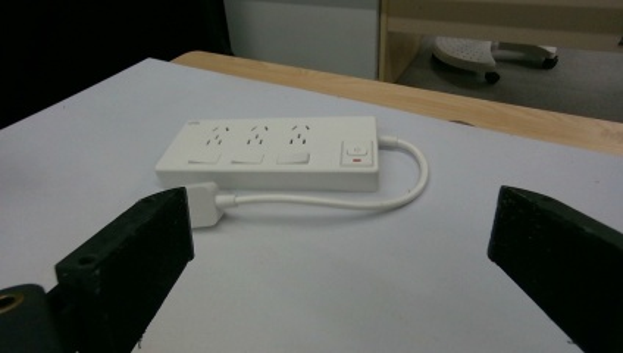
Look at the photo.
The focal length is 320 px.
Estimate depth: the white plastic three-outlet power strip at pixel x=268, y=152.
30.6 cm
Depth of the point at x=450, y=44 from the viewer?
172.5 cm
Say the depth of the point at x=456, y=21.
123.3 cm
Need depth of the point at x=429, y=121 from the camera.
35.8 cm
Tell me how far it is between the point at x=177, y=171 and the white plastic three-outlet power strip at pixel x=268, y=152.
8.8 cm
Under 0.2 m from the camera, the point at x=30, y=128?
No
